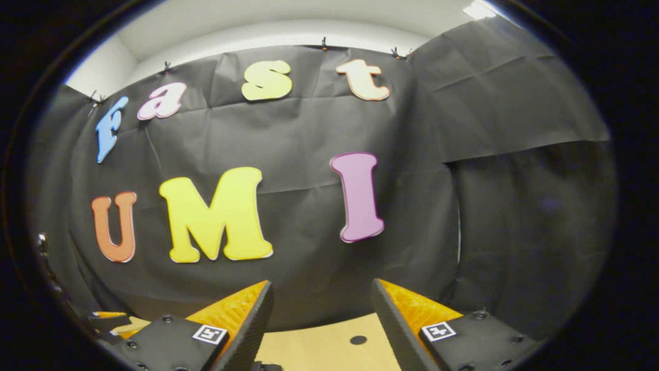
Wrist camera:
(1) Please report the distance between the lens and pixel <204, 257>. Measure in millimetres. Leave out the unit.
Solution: 558
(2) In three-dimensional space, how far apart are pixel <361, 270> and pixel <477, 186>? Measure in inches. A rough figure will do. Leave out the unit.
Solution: 28
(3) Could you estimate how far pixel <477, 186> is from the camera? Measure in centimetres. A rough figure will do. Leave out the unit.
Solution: 77
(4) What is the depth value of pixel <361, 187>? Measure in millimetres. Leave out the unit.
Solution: 758
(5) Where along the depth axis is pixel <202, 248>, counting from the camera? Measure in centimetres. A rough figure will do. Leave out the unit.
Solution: 56
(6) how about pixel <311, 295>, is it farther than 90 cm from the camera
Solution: No
